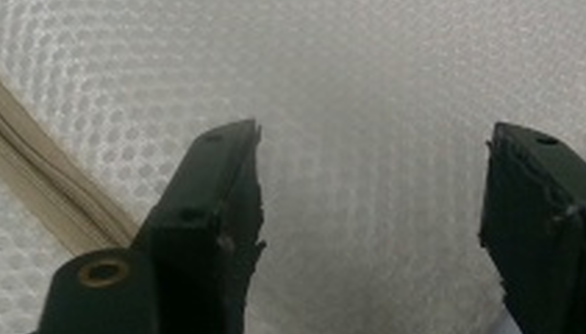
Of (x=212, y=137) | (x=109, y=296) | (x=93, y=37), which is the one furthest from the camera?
(x=93, y=37)

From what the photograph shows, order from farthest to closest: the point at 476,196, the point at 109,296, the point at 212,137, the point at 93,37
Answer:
the point at 93,37 → the point at 476,196 → the point at 212,137 → the point at 109,296

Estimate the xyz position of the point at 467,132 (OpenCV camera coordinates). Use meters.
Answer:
(0.037, -0.007, 0.127)

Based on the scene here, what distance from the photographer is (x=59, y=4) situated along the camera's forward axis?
145 mm

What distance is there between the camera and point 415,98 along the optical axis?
5.40 inches

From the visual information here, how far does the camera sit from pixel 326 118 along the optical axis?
0.454 feet

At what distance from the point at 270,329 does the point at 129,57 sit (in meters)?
0.075

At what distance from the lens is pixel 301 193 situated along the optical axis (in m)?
0.114

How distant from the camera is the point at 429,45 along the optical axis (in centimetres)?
14.8

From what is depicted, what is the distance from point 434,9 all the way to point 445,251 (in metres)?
0.071

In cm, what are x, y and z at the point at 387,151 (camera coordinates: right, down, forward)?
(2.1, -0.3, 13.2)

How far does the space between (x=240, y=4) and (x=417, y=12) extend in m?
0.046

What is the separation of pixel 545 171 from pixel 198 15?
3.82 inches

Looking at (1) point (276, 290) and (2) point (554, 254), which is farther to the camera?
(1) point (276, 290)

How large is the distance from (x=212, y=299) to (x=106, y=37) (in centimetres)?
9.0

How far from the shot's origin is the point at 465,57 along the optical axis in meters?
0.147

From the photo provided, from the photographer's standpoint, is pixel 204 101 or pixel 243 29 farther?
pixel 243 29

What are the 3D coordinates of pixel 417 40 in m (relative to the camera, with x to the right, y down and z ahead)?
(0.031, -0.032, 0.149)

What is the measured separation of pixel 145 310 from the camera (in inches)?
2.52

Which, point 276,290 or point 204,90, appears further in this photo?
point 204,90

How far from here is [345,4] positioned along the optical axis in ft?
0.504

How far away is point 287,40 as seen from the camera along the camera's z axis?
0.485 ft
